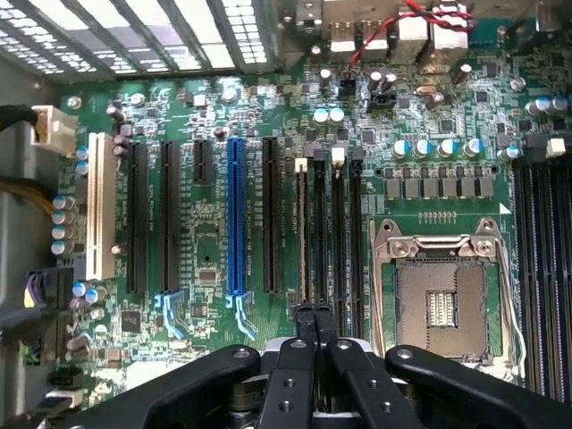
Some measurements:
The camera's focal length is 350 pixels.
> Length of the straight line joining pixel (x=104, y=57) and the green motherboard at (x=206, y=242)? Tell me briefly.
It comes to 11.9 cm.
